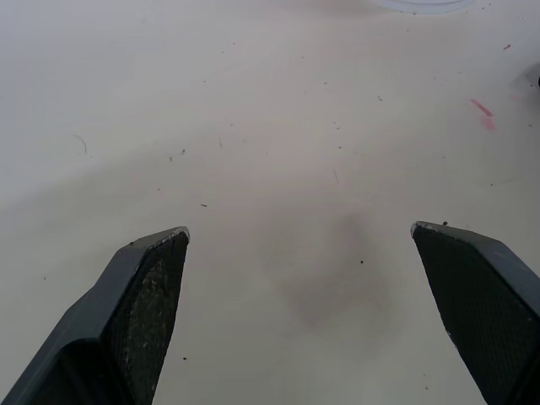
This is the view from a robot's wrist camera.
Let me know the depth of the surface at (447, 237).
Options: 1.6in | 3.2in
3.2in
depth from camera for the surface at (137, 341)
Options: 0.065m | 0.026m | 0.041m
0.065m
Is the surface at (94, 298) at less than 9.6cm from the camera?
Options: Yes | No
Yes
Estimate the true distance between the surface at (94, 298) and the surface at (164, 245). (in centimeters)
2.2cm
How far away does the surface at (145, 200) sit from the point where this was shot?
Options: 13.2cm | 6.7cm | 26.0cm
13.2cm
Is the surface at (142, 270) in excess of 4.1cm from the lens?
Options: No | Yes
Yes
